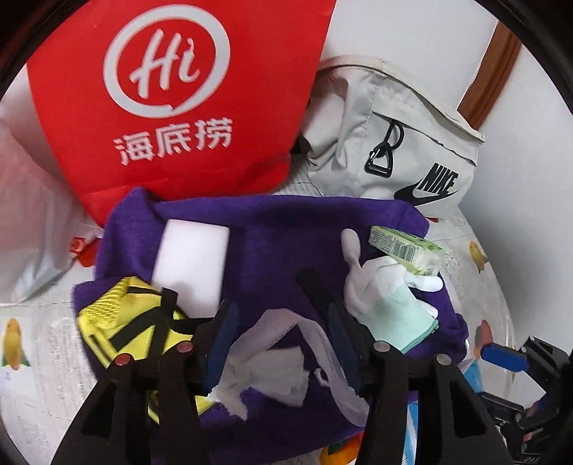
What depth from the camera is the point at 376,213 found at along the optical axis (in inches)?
9.28

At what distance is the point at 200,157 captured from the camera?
0.164m

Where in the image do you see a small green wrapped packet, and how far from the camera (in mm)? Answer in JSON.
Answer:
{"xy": [408, 250], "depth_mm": 178}

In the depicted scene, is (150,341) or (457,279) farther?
(457,279)

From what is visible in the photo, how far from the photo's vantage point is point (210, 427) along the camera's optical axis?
11.8 cm

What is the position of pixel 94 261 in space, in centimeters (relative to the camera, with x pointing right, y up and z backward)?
(-19.2, -1.3, -16.3)

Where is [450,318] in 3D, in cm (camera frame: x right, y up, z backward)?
(18.6, -7.8, -18.4)

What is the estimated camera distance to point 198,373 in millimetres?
66

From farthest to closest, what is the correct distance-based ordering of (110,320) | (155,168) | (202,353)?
(155,168)
(110,320)
(202,353)

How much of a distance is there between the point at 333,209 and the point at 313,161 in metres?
0.077

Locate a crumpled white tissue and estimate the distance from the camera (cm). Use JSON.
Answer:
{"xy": [272, 372], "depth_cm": 12.9}

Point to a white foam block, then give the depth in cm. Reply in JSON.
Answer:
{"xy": [193, 265], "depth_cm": 14.2}

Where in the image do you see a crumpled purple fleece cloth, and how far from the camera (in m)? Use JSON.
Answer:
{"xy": [279, 229], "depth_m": 0.216}

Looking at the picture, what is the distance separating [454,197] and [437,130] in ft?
0.458

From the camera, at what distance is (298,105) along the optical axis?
155mm

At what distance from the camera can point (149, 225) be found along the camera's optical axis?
159 millimetres

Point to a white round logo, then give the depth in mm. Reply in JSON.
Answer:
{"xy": [172, 93], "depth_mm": 107}

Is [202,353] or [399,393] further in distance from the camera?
[202,353]

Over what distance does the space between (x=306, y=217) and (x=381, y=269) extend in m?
0.089

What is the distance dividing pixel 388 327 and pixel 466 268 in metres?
0.242

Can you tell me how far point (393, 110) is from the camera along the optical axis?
6.71 inches

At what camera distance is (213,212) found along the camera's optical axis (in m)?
0.184
